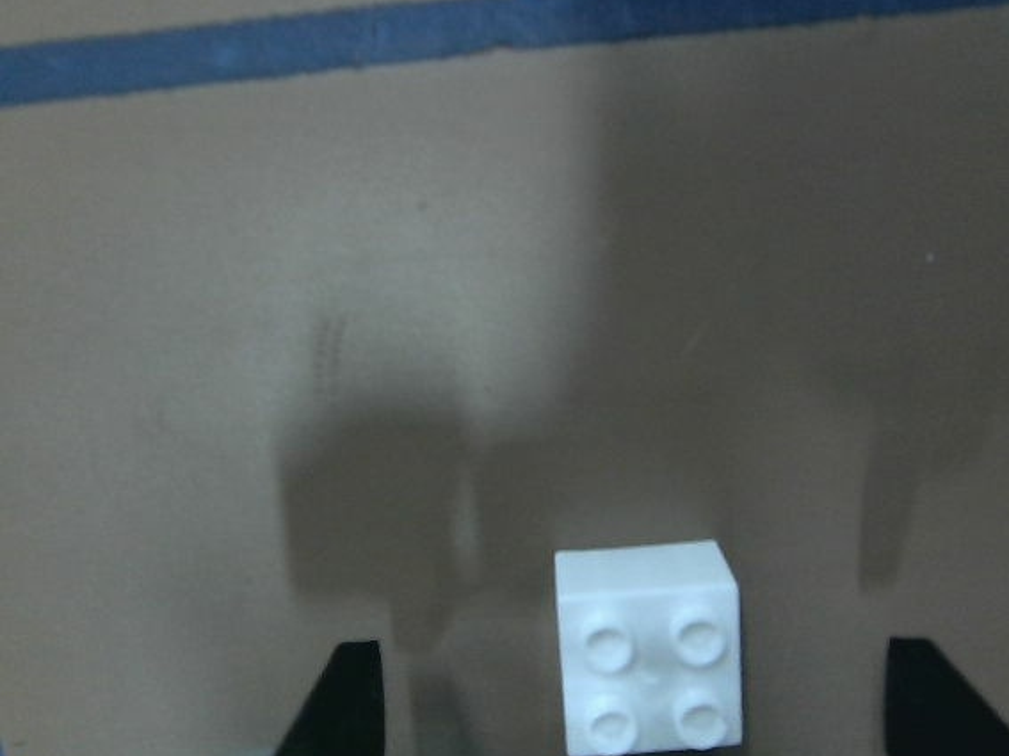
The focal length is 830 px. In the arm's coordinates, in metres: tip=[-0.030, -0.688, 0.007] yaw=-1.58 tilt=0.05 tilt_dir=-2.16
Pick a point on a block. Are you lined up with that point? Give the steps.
Block: pixel (645, 634)
Going straight down, the gripper lands at: (638, 649)
Offset right in the image ≈ 0.001 m
Offset up in the image ≈ 0.007 m
Image right, in the arm's axes = (cos(yaw), sin(yaw)) = (cos(-1.58), sin(-1.58)) = (-0.009, -1.000)
Image up, in the arm's axes = (-sin(yaw), cos(yaw)) = (1.000, -0.009)
Move = offset right * image right + offset up * image up = 0.001 * (-0.009, -1.000) + 0.007 * (1.000, -0.009) = (0.007, -0.001) m
New position = tip + move = (-0.030, -0.688) + (0.007, -0.001) = (-0.023, -0.689) m
Distance to move = sqrt(0.007^2 + (-0.001)^2) = 0.007 m
Lined up (within 0.02 m)? 0.007 < 0.02, so yes
